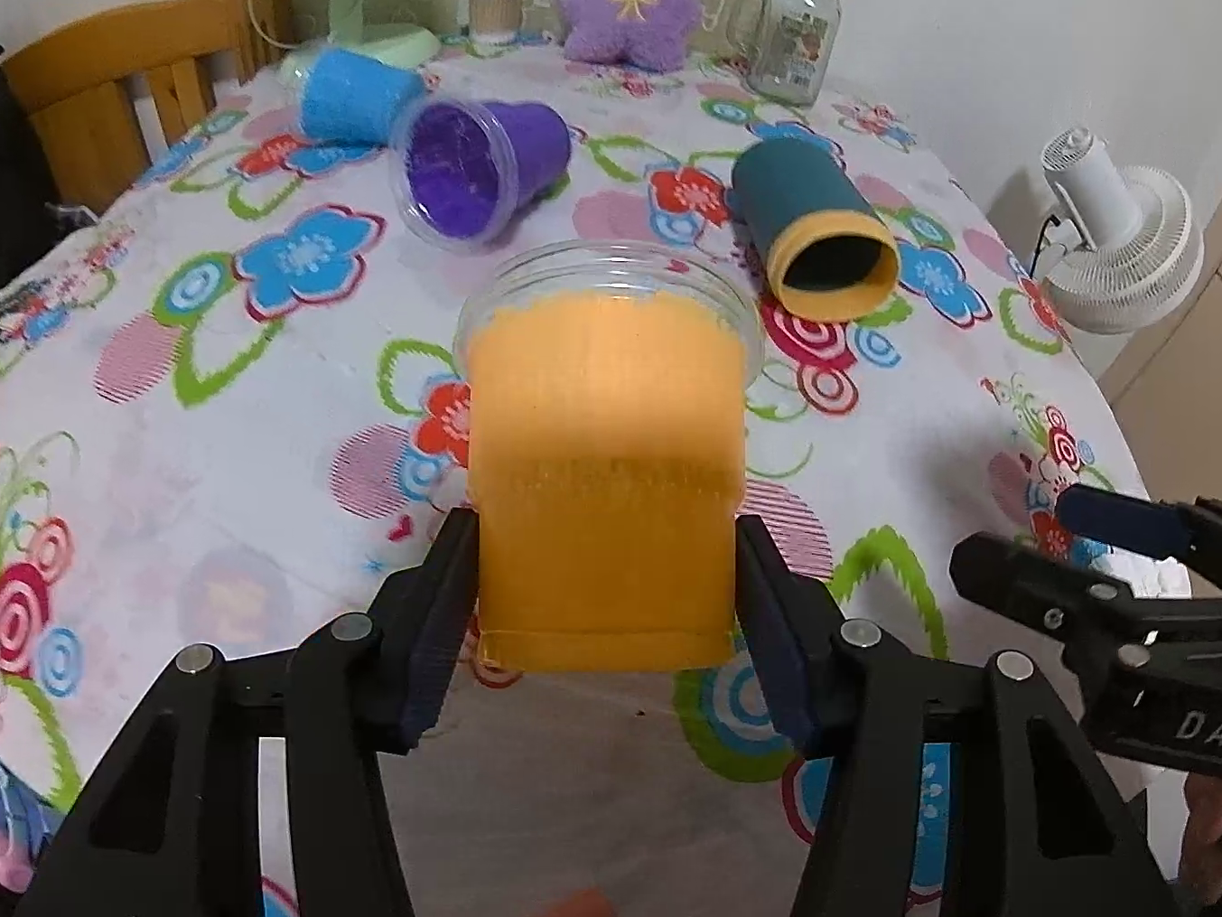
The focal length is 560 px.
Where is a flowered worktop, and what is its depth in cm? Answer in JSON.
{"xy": [190, 415], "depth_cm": 19.0}
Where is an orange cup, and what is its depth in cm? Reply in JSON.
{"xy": [605, 470], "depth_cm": 9.8}
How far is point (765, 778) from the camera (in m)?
0.13
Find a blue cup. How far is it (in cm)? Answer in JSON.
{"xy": [355, 96], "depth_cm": 30.3}
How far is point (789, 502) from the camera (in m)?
0.19
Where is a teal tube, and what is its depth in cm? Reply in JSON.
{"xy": [813, 217], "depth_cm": 22.9}
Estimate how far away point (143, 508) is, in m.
0.16
